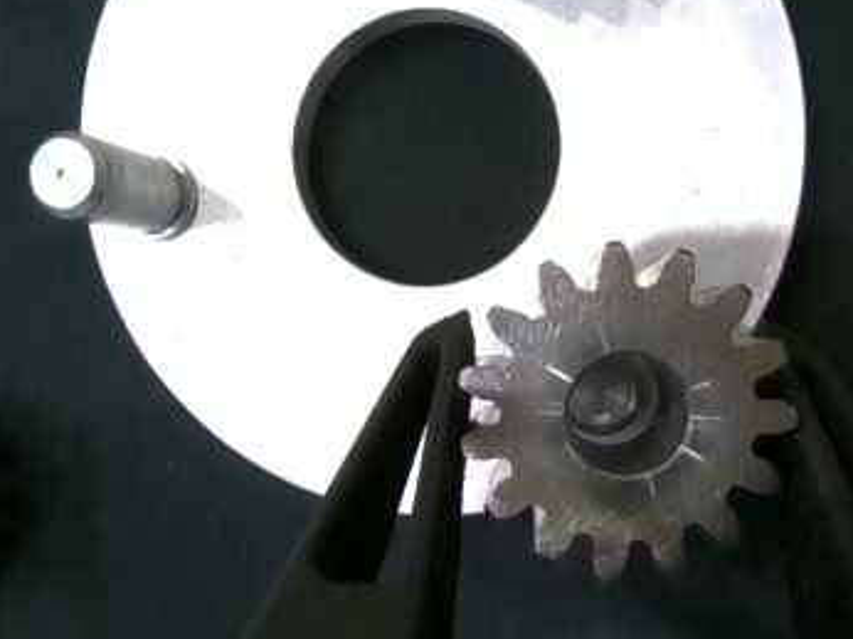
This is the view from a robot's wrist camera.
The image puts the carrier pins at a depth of 128 millimeters.
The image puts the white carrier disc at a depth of 155 millimeters.
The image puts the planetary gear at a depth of 100 millimeters.
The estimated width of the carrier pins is 13 millimeters.
